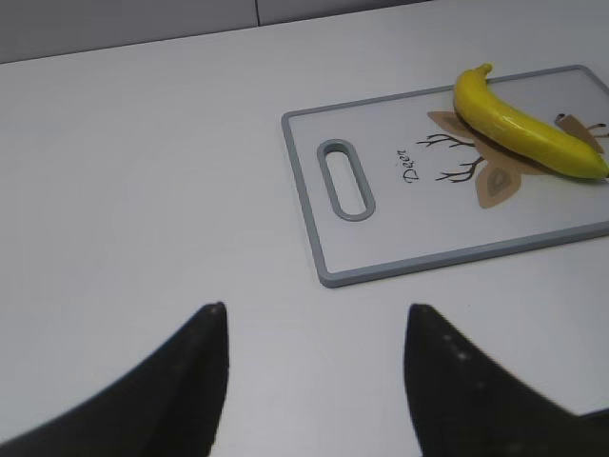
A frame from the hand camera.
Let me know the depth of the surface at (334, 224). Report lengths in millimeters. 420 millimeters
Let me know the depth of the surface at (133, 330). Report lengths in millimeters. 370 millimeters
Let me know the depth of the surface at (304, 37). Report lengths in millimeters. 633 millimeters
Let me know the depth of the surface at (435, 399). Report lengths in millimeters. 96 millimeters
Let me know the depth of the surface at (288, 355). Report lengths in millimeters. 351 millimeters
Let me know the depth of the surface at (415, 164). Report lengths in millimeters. 462 millimeters
